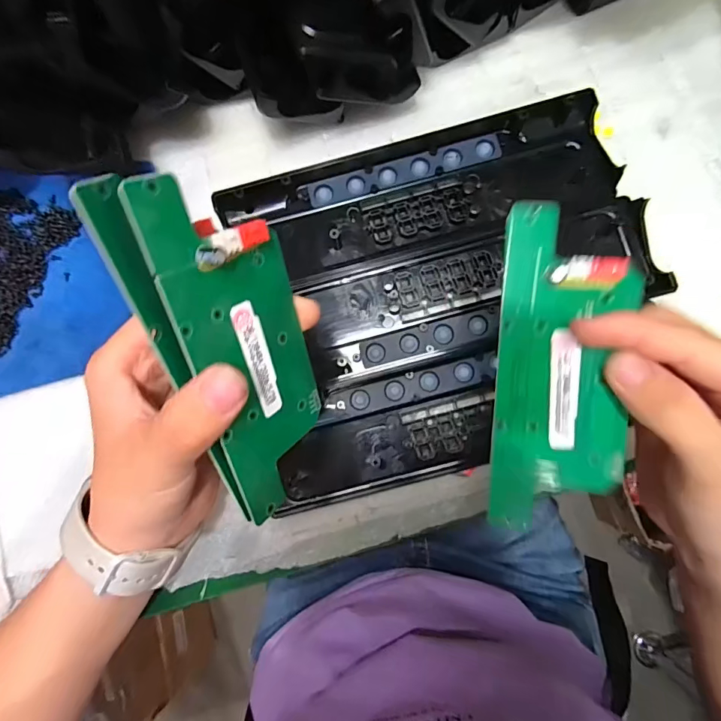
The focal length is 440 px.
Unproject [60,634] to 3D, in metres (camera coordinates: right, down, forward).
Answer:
(-0.137, 0.125, 0.199)

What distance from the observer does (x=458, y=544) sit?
1.362ft

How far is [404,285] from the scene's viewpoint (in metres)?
0.276

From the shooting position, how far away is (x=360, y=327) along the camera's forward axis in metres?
0.276

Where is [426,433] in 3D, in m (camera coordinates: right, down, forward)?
(0.040, 0.044, 0.265)

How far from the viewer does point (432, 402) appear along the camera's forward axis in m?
0.266

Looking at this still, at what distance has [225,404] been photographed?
147 millimetres

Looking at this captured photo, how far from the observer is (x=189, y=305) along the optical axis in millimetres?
147

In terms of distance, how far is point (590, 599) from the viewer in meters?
0.446

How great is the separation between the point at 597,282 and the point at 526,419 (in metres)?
0.063

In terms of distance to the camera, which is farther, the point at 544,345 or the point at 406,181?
the point at 406,181

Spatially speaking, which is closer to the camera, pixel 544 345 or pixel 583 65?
pixel 544 345

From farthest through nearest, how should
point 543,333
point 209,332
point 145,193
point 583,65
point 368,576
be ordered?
1. point 368,576
2. point 583,65
3. point 543,333
4. point 209,332
5. point 145,193

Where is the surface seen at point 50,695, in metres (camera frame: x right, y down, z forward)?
(-0.153, 0.165, 0.216)

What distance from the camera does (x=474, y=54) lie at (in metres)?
0.298

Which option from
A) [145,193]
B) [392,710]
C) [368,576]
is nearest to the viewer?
[145,193]

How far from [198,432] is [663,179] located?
31.6 cm

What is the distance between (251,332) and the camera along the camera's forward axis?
0.555 feet

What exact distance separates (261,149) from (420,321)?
0.539 feet

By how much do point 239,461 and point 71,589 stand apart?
10.9 cm

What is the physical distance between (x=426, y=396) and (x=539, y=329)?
95 millimetres

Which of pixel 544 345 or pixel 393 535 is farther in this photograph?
pixel 393 535

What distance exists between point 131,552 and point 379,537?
139mm
